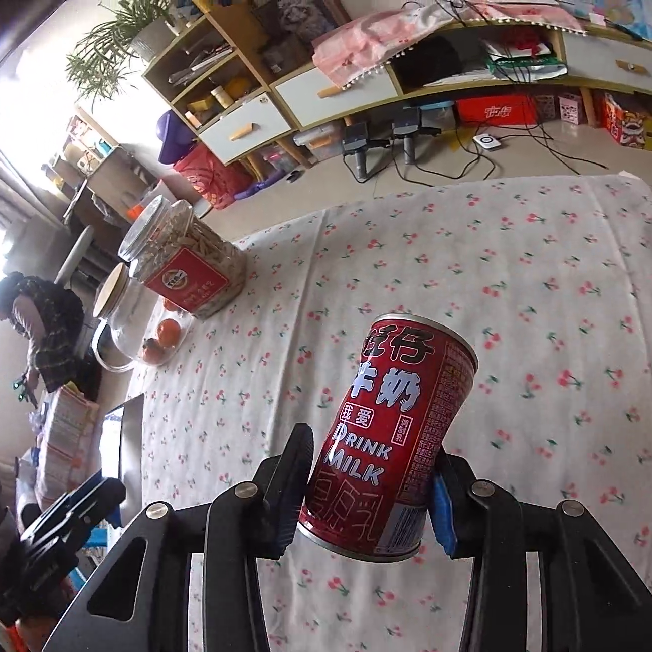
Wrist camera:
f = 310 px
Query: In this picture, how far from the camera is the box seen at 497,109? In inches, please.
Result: In this image, the depth of the box seen at 497,109 is roughly 28.1 in.
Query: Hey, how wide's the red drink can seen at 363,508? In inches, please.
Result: The red drink can seen at 363,508 is approximately 1.4 in in width.
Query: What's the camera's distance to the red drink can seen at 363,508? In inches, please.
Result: The red drink can seen at 363,508 lies at roughly 3.2 in from the camera.
